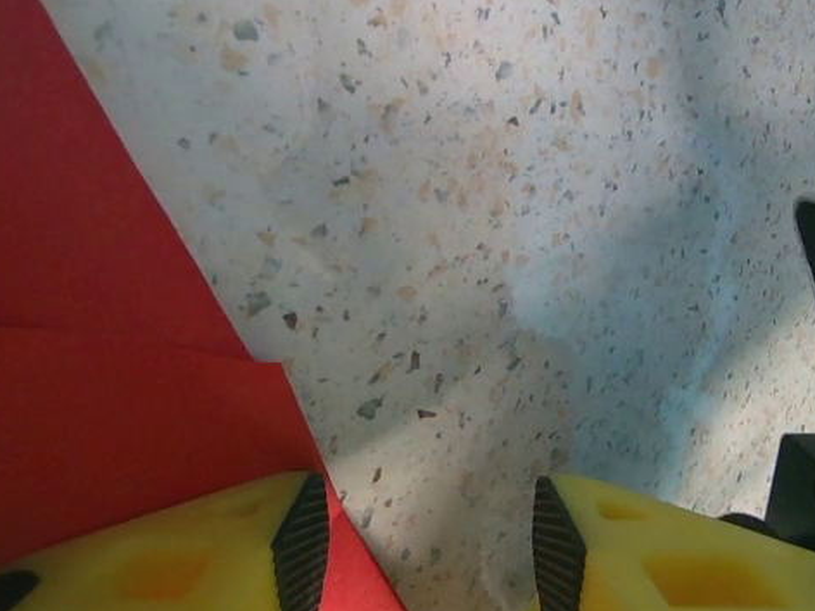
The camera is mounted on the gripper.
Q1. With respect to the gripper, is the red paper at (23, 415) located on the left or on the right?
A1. Left

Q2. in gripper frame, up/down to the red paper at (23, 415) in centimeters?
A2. Up by 3.0 cm

